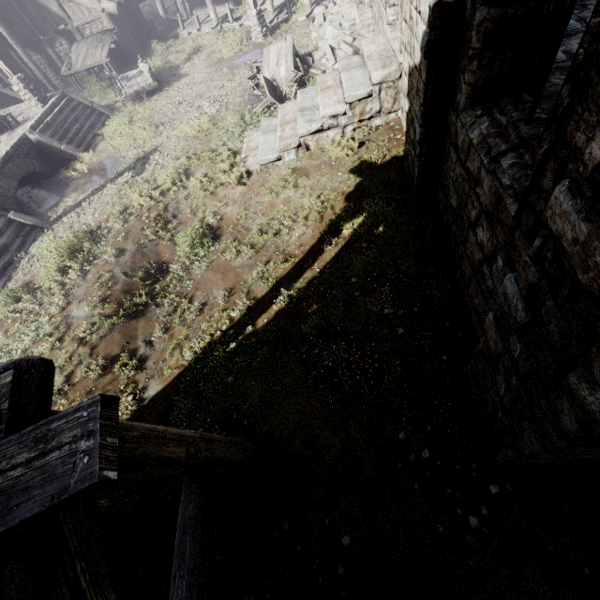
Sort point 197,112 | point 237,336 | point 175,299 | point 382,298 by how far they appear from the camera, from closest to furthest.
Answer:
point 382,298
point 237,336
point 175,299
point 197,112

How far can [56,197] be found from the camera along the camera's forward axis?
12.2 metres

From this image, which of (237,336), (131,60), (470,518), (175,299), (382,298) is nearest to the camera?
(470,518)

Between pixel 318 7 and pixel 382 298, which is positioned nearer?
pixel 382 298

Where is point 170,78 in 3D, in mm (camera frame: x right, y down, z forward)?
(-7162, -12229, 16547)

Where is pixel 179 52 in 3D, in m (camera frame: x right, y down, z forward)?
(-7.49, -15.36, 18.66)

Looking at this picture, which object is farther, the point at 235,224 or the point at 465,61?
the point at 235,224

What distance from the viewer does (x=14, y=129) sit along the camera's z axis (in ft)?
43.7

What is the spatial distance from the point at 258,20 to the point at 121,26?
10491 millimetres

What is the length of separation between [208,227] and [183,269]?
1785mm

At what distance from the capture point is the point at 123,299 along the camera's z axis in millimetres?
8031

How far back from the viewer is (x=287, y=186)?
8.91m

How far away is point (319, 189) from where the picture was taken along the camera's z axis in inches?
318

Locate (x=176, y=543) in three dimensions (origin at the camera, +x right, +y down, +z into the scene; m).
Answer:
(-1.19, 2.36, 2.91)

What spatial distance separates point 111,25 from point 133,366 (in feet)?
75.0

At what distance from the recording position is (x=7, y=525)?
1.38m

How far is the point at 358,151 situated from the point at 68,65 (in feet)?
78.4

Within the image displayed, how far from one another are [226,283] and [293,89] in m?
8.90

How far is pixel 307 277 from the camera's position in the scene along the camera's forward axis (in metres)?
6.99

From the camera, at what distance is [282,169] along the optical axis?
9.46m

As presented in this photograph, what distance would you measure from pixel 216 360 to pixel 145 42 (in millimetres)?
26053

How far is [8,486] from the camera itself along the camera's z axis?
1477 millimetres

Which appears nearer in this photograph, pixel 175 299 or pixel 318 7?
pixel 175 299
